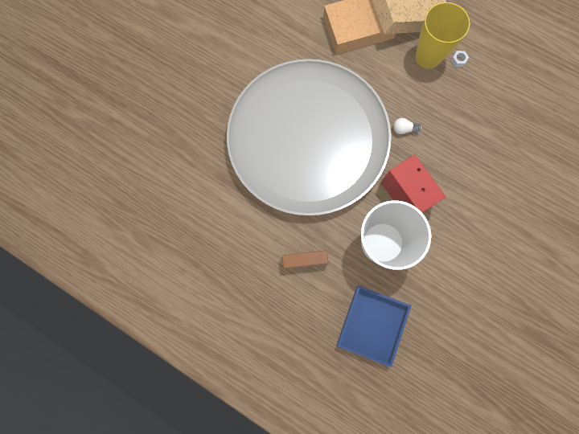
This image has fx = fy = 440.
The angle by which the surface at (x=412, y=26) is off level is 90°.
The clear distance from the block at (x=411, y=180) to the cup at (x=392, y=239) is 0.009 meters.
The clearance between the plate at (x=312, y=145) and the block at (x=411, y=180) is 0.005 meters.
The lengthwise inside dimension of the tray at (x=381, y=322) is 0.074 meters.
